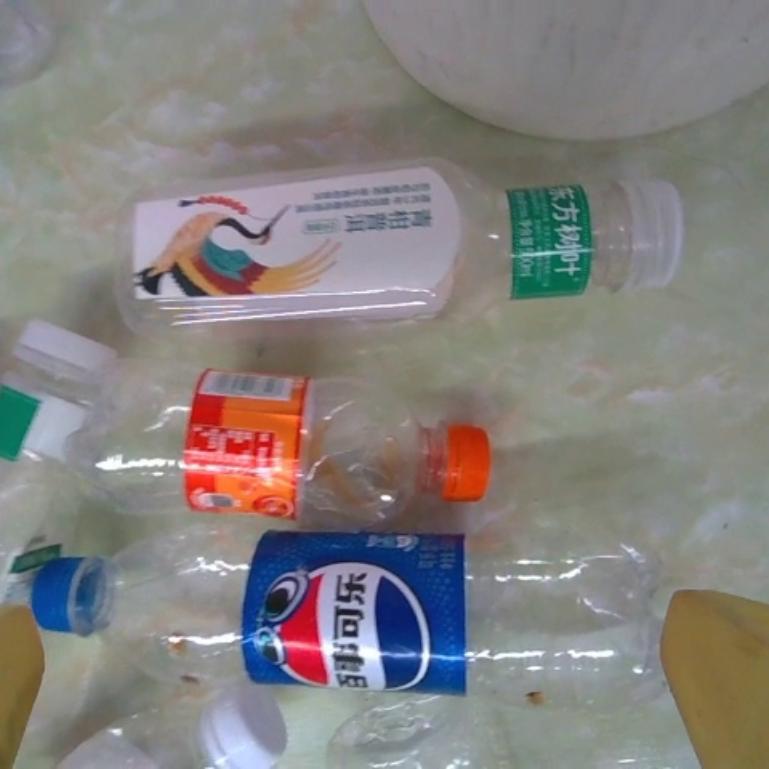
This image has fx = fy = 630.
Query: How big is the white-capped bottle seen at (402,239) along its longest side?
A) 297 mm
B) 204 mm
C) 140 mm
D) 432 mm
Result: B
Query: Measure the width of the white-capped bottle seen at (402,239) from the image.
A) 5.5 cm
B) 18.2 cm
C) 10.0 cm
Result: A
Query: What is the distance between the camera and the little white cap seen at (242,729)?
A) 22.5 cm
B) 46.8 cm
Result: A
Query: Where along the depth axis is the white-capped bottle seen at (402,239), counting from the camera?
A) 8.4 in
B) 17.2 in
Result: A
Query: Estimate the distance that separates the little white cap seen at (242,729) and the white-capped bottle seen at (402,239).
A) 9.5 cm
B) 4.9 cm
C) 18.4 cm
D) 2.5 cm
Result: C
